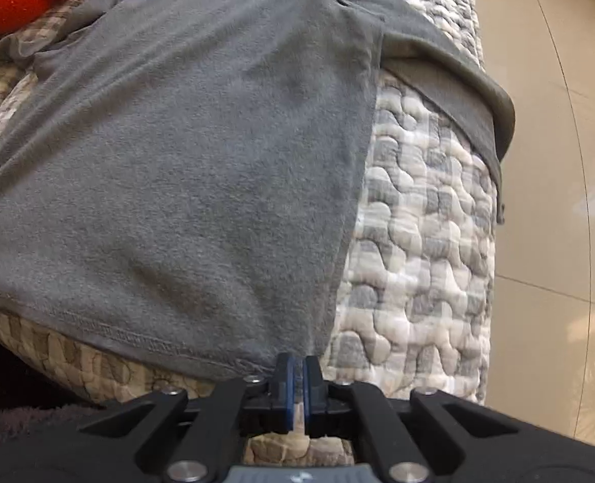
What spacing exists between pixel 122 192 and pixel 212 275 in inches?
3.68

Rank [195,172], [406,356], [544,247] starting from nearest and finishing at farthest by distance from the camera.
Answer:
[406,356] → [195,172] → [544,247]

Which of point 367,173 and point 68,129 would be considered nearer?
point 367,173

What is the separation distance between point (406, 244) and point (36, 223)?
0.848 feet

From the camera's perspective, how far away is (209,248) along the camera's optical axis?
210mm

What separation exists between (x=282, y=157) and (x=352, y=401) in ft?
0.562

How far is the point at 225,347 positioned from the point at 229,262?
0.047 metres

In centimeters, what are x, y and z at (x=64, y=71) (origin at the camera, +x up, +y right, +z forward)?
(18.3, -24.1, 31.2)

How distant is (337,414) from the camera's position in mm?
86

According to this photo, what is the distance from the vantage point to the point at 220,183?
0.228 meters

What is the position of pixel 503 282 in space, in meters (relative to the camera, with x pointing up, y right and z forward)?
(-0.067, 0.361, 0.590)

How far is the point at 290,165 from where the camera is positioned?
8.94 inches

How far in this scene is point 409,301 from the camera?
197 mm

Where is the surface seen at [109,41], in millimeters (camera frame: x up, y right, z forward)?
(216, -197, 325)

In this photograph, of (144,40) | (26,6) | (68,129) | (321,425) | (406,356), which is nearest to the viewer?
(321,425)

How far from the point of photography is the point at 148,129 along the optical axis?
0.258m

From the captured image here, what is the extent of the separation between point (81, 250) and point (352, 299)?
0.572ft

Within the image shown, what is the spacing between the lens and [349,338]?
190mm

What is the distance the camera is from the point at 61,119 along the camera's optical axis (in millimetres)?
273

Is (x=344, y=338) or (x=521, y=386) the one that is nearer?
(x=344, y=338)

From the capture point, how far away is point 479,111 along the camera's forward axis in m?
0.258

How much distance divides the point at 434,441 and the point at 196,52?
0.328m

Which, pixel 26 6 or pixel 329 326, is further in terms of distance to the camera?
pixel 26 6
